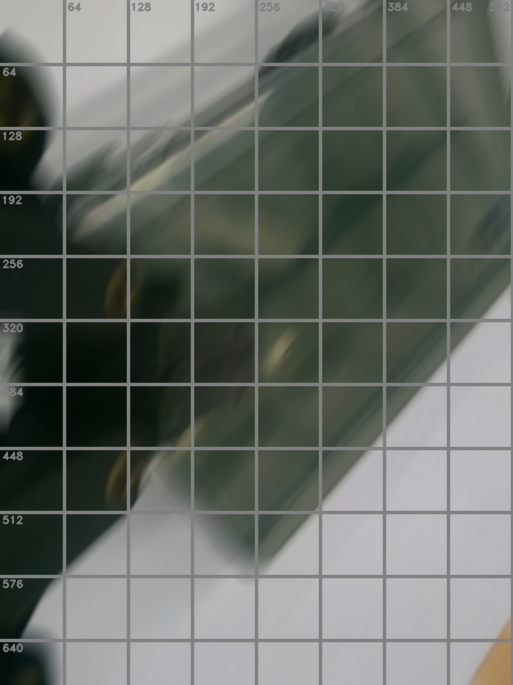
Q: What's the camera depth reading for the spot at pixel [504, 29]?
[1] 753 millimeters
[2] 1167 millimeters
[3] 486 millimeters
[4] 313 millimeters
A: [4] 313 millimeters
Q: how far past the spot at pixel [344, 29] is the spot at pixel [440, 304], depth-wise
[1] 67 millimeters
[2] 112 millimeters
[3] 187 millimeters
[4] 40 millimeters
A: [4] 40 millimeters
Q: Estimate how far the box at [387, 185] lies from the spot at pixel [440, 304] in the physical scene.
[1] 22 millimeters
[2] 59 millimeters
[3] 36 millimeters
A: [2] 59 millimeters
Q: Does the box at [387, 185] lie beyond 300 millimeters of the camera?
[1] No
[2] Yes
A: [1] No
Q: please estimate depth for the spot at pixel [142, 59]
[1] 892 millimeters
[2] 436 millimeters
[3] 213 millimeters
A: [3] 213 millimeters
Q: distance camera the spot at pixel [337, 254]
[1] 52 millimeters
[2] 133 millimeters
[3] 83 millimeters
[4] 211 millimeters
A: [4] 211 millimeters
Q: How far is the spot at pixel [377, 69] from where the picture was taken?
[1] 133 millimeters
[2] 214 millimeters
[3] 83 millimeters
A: [2] 214 millimeters
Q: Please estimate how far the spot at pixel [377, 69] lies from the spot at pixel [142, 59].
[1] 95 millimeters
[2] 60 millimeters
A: [1] 95 millimeters
